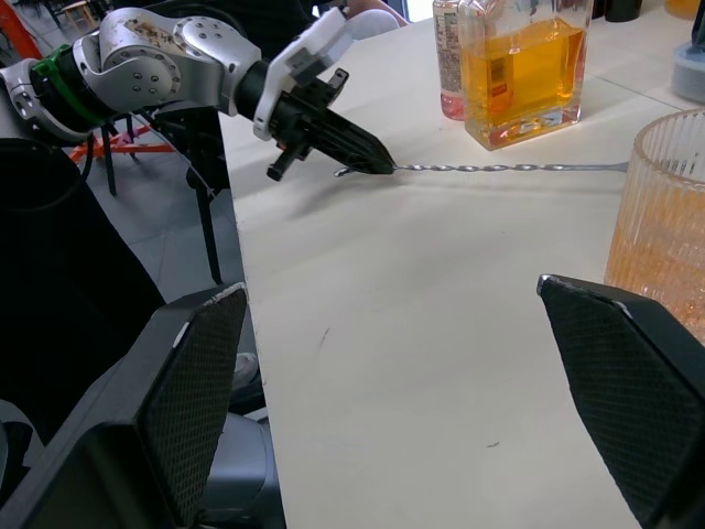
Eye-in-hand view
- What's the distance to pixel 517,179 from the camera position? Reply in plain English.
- The range from the camera to pixel 517,179 is 0.342m.
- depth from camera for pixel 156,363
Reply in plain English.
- The distance from the camera to pixel 156,363 comes out to 0.063m.
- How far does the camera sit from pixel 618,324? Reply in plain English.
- Pixel 618,324 is at a depth of 0.073m.
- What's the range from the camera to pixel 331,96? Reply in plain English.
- Pixel 331,96 is at a depth of 0.341m.
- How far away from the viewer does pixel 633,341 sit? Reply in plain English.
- Looking through the camera, pixel 633,341 is about 0.069m away.
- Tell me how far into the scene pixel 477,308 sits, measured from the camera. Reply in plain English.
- Looking through the camera, pixel 477,308 is about 0.255m away.
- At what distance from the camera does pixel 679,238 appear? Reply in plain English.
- Pixel 679,238 sits 0.185m from the camera.
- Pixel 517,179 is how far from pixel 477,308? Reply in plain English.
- The estimated distance from pixel 517,179 to pixel 477,308 is 0.139m.
